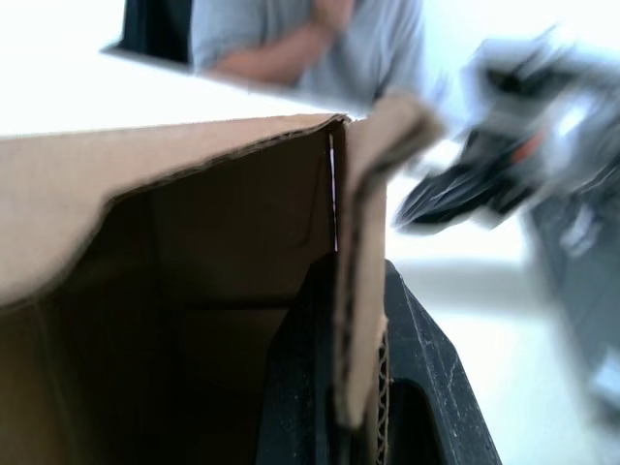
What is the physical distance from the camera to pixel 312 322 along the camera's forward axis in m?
0.068

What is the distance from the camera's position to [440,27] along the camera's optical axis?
2.640 feet

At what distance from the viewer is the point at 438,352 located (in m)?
0.064

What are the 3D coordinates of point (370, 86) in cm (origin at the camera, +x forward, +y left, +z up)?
(83.1, -13.1, 31.2)

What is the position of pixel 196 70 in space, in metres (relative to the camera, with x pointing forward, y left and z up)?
(0.798, 0.239, 0.335)

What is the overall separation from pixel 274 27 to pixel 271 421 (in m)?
0.871

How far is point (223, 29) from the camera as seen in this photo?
77.9 centimetres

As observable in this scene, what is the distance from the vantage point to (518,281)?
379mm

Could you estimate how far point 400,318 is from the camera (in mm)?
69

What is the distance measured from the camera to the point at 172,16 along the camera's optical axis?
79.9 cm

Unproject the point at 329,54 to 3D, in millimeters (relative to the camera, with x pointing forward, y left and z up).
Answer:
(799, -41, 367)

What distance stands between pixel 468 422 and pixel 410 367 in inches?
0.44

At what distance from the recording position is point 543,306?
0.360m

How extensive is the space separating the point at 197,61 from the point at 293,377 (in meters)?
0.863

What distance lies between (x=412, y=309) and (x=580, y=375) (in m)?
0.337

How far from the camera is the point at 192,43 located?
780 mm

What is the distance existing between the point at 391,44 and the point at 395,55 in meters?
0.025

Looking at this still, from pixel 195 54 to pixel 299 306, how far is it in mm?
847
